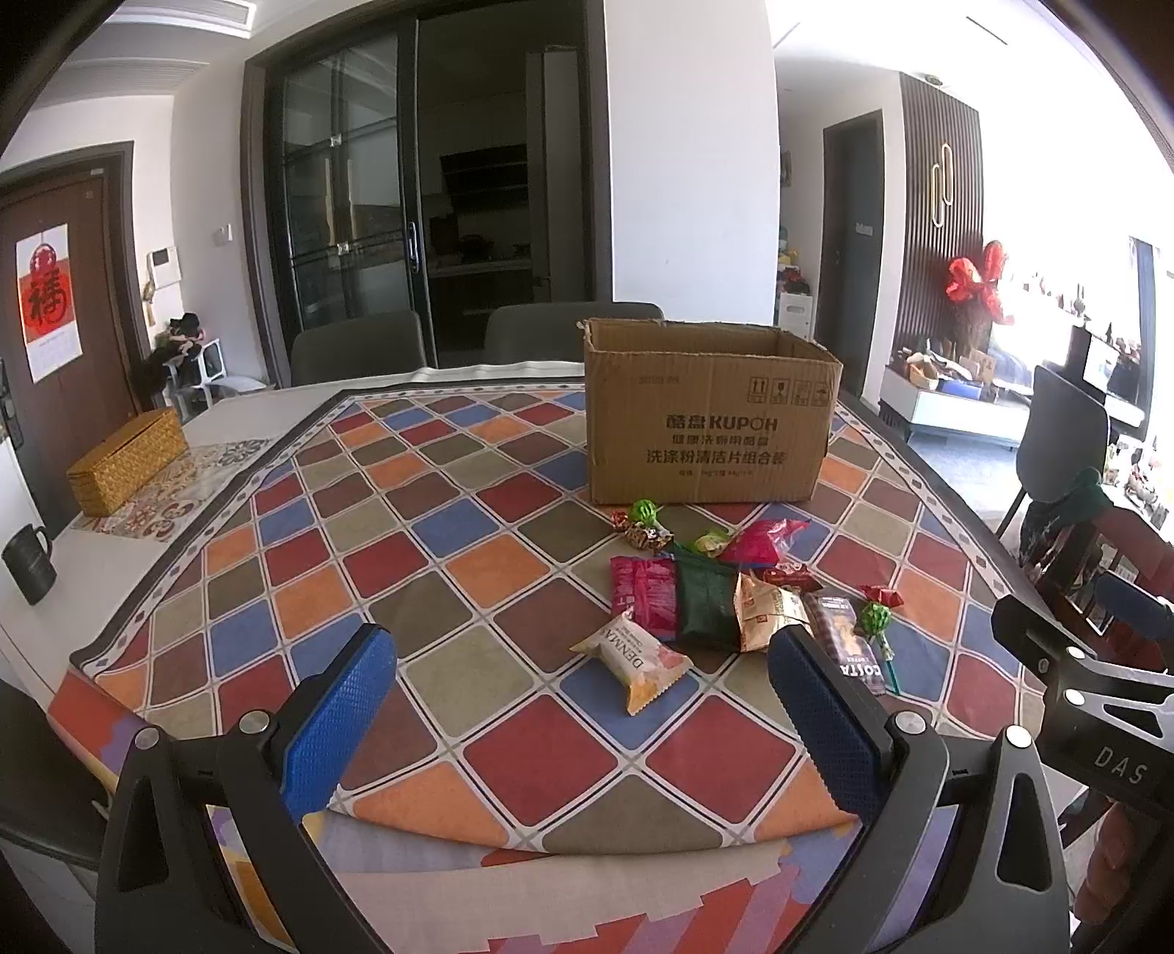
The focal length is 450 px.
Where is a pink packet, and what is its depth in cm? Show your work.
Position in the image: (642, 588)
Edges: (612, 598), (676, 598)
Size in pixels = 676 - 612 = 64 px
Real size ~ 4.5 cm
Distance from the camera = focal length * real size / size in pixels = 450 * 4.5 / 64 = 31.6 cm
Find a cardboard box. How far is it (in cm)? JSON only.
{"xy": [682, 402], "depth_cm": 36.1}
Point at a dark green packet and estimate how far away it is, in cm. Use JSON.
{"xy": [706, 621], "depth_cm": 28.3}
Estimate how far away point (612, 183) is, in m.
1.22
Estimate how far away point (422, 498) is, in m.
0.45
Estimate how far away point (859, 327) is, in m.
2.69
